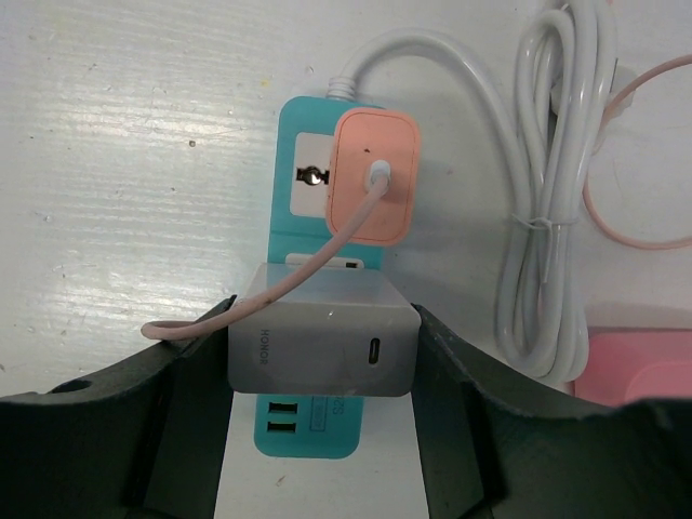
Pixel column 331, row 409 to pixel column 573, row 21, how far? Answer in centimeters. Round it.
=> Around 19 cm, point to point.
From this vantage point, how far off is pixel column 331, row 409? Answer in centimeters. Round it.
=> That's 19 cm.
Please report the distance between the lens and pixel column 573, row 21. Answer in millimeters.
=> It's roughly 171 mm from the lens.
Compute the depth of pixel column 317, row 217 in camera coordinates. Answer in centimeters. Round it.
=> 18 cm or so.
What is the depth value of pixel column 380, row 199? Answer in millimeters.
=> Looks like 135 mm.
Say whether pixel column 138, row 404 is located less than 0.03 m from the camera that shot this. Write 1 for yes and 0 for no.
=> 0
